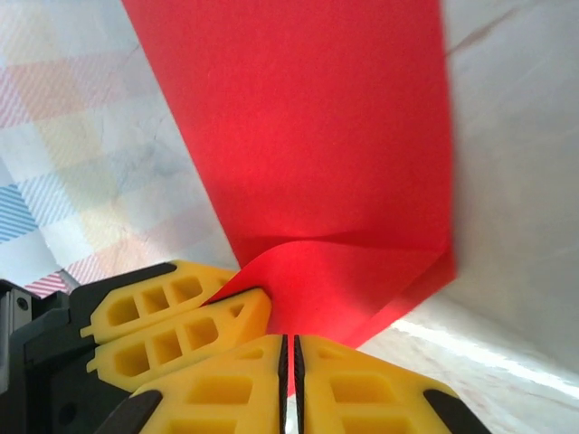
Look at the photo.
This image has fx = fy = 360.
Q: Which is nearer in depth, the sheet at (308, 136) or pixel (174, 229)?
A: the sheet at (308, 136)
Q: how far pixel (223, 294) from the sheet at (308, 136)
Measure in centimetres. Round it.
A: 7 centimetres
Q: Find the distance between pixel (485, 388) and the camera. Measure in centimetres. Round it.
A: 9 centimetres
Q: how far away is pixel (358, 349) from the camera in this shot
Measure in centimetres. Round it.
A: 13 centimetres
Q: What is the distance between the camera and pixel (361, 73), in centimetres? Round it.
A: 8 centimetres
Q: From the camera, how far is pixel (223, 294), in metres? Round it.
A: 0.13 metres
